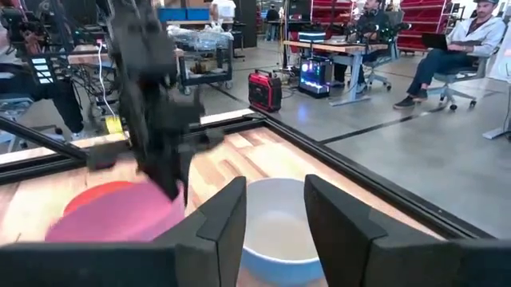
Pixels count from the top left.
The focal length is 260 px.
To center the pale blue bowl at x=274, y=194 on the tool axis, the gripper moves 0.020 m to the right and 0.174 m down.
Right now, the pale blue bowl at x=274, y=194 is 0.326 m from the gripper tips.
